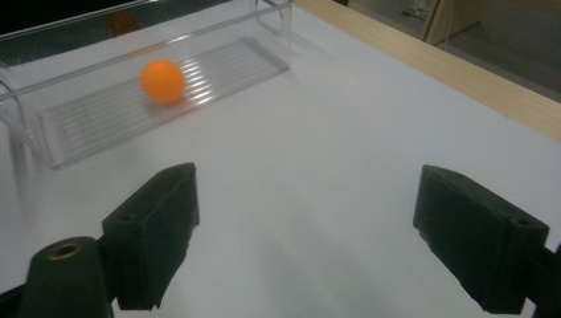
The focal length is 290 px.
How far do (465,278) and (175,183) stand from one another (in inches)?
3.22

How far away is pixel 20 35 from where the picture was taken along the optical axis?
0.244m

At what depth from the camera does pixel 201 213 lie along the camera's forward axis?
21.1cm

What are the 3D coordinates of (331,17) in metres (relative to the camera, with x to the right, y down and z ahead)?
(0.081, -0.222, 0.451)

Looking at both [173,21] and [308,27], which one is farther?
[308,27]

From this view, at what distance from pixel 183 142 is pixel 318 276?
16.1cm

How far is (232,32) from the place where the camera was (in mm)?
255

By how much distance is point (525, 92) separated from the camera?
1.079ft

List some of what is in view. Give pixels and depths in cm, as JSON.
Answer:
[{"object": "ball", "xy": [162, 81], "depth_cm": 24.8}, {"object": "ribbed tray floor", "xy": [225, 62], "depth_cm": 27.2}]

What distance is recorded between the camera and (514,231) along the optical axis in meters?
0.062

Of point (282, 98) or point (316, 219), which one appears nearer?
point (316, 219)

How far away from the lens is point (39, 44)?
0.831ft

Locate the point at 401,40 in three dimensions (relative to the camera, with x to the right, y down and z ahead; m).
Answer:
(0.172, -0.167, 0.405)

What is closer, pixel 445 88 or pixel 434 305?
pixel 434 305

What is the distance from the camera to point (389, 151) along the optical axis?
0.246 metres

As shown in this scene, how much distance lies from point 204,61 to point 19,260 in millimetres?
200

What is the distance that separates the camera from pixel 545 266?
0.061 metres

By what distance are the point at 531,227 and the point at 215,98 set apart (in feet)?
0.889
